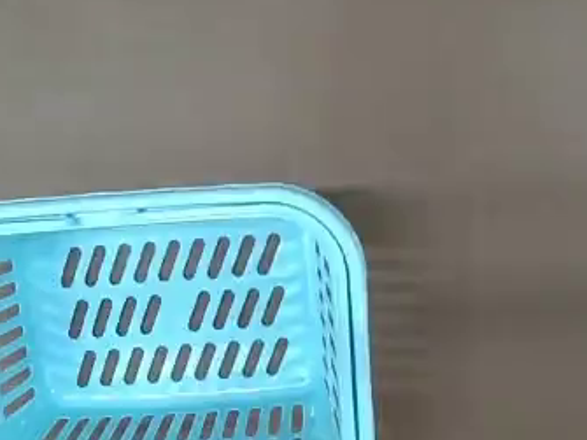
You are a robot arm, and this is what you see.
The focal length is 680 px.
Between the surface at [475, 437] and the surface at [11, 184], what's the distance? Roughly is fine.
=> 475 mm
Estimate the distance between the camera and the light blue basket seen at [114, 363]. Roughly is fine.
=> 616 mm
Any idea how far the light blue basket seen at [114, 363] is from the surface at [242, 123]? Roughly is fine.
=> 245 mm
Is it more than 1100 mm from the camera to the surface at [11, 184]? Reply YES or NO.
=> NO
How much distance lies between the surface at [480, 116] and the surface at [502, 251], point to point? Roughly is fine.
=> 118 mm
